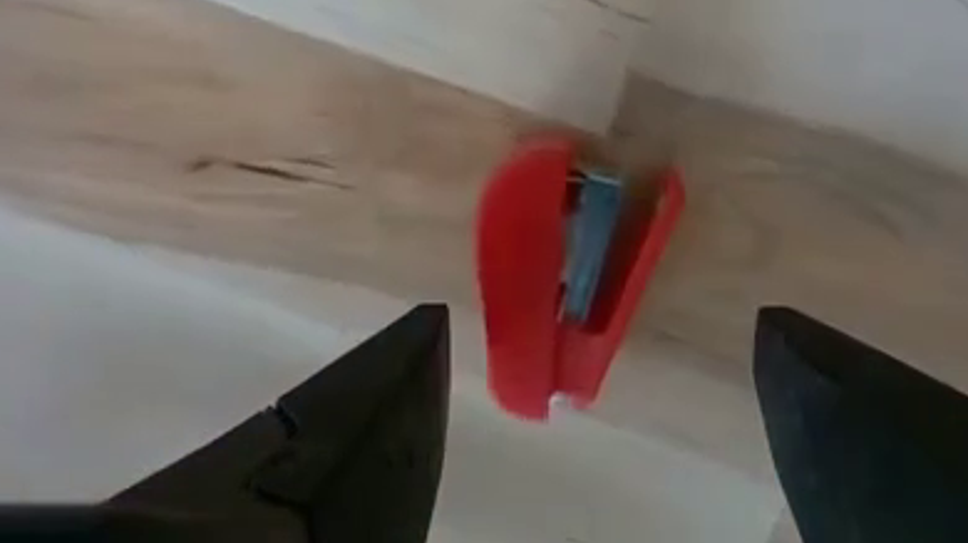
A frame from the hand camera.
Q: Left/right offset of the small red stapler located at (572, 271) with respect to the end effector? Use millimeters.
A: left 7 millimetres
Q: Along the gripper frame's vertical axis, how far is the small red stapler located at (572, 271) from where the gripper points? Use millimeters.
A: up 10 millimetres
